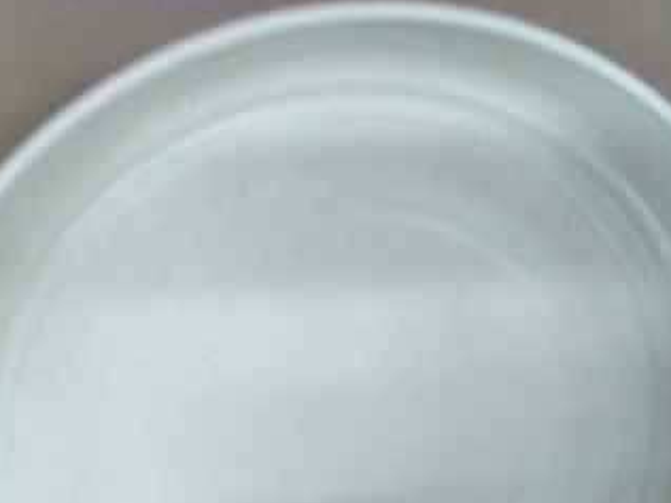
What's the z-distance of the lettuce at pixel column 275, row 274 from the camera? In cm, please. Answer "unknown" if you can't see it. unknown
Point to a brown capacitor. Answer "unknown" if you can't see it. unknown
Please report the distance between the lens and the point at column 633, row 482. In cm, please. 20.2 cm.
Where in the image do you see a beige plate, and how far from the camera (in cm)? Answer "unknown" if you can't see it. column 139, row 221, 17.0 cm
